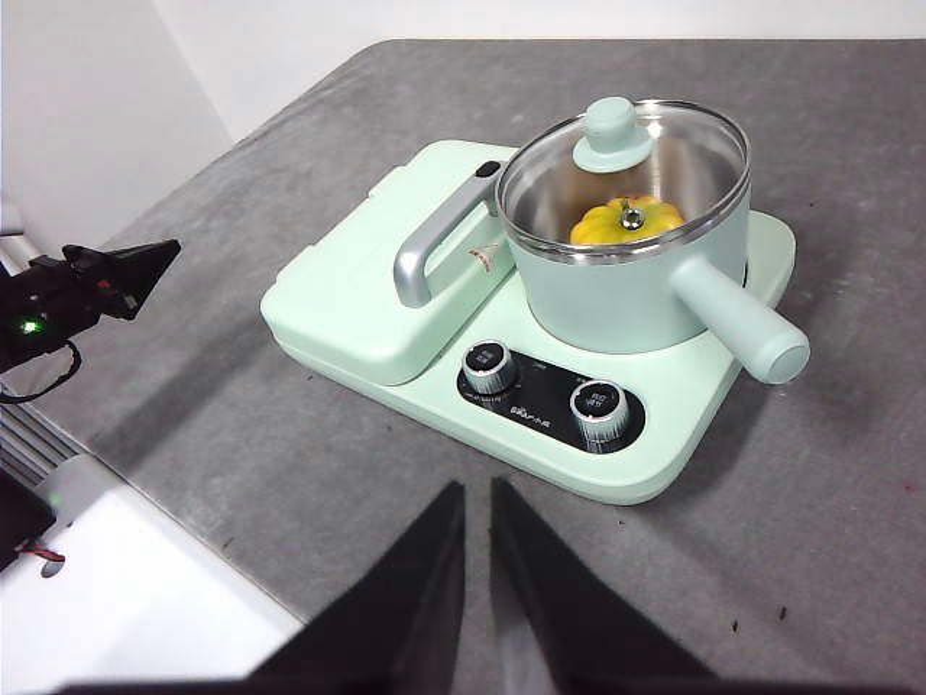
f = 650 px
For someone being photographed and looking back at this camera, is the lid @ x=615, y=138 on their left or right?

Left.

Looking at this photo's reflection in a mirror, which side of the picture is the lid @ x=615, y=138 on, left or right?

Left.

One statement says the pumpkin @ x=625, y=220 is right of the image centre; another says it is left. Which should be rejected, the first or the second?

The second.

